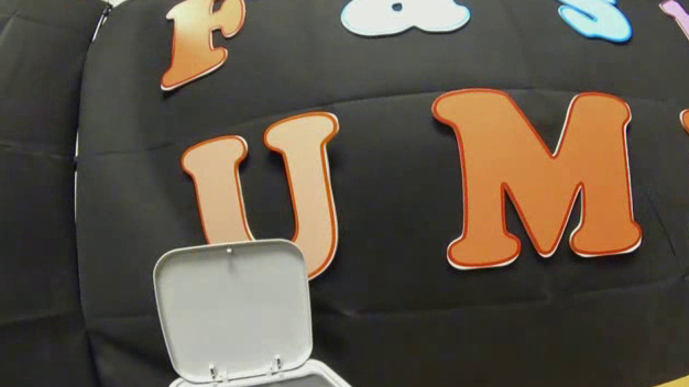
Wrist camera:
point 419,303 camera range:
58.5 cm
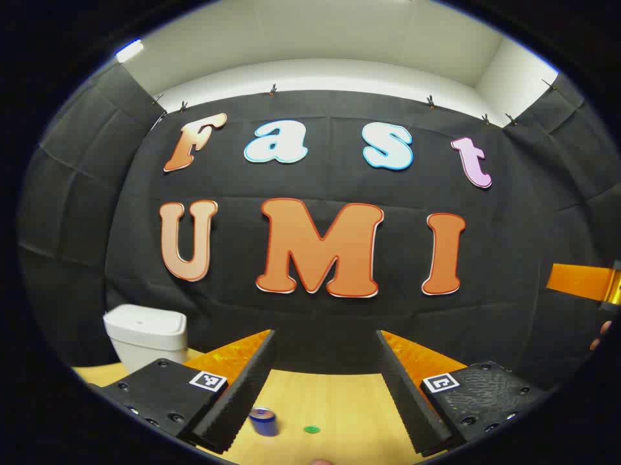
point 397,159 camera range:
68.1 cm
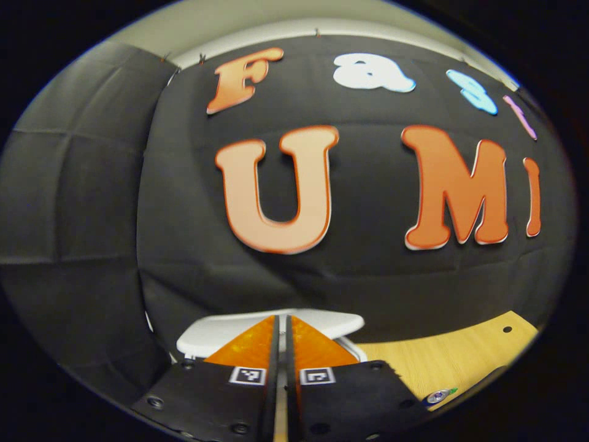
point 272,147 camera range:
49.6 cm
